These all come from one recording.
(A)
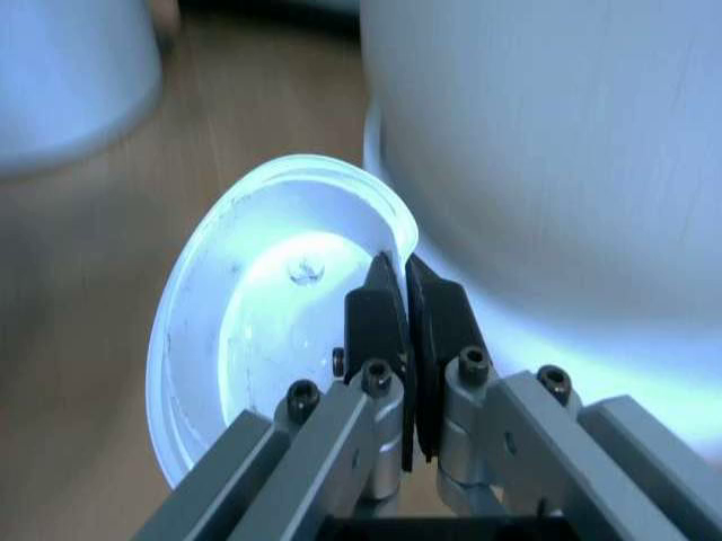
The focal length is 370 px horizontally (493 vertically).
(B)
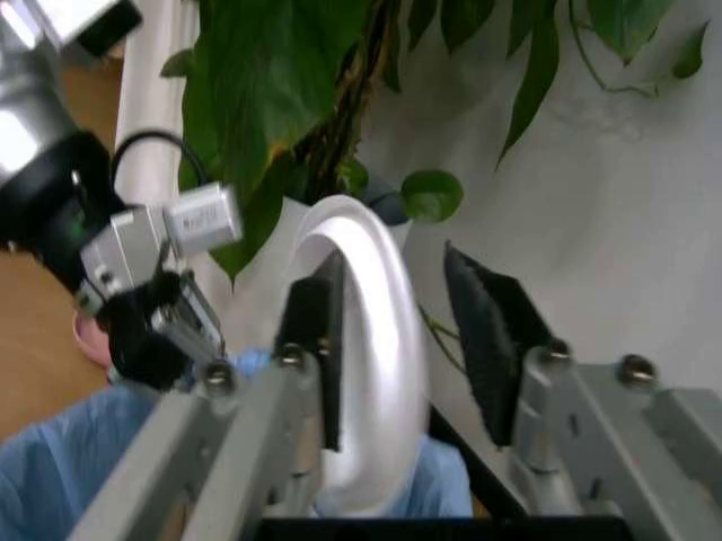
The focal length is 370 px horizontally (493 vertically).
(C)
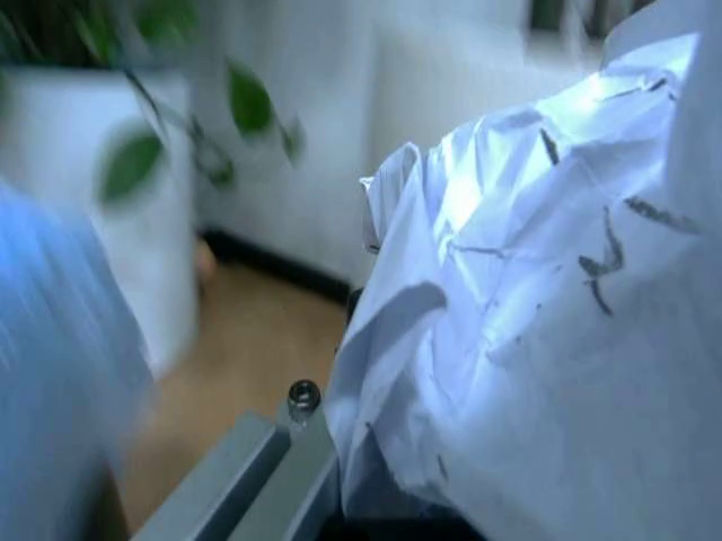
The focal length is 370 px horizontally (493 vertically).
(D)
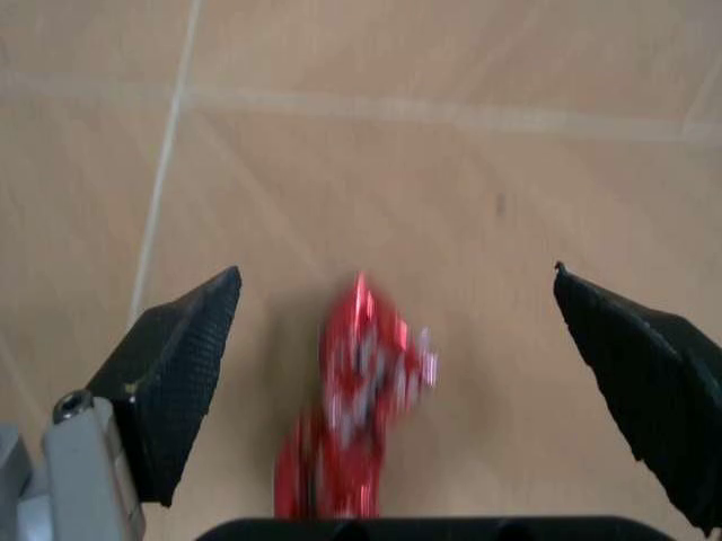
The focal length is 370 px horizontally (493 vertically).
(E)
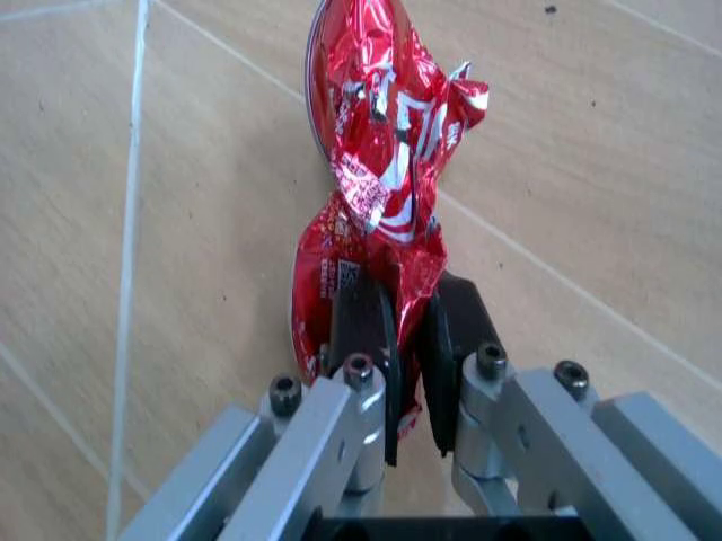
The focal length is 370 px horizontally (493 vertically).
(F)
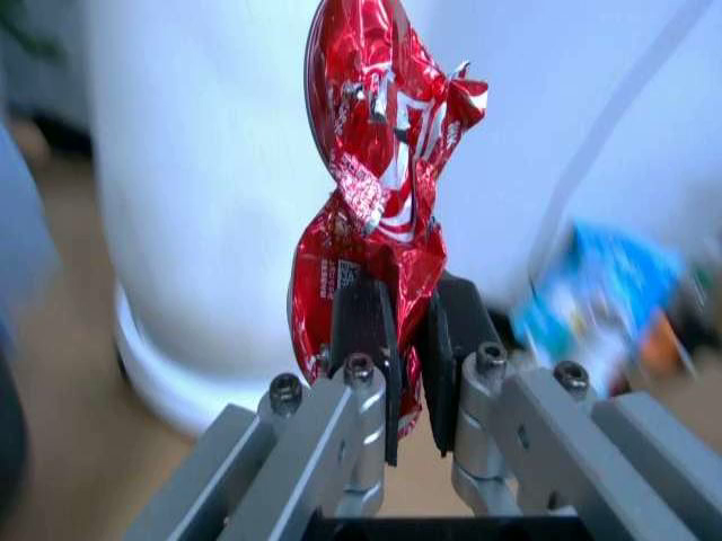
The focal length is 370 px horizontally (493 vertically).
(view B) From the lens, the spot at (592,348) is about 25 inches away.
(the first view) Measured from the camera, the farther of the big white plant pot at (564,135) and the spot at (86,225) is the spot at (86,225).
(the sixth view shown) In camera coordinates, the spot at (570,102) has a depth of 29 inches.
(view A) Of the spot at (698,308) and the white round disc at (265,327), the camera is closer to the white round disc at (265,327).
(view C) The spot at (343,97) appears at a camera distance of 32 inches.
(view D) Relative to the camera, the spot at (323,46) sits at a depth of 11 inches.
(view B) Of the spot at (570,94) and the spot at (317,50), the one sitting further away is the spot at (570,94).
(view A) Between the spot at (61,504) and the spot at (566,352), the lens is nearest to the spot at (566,352).
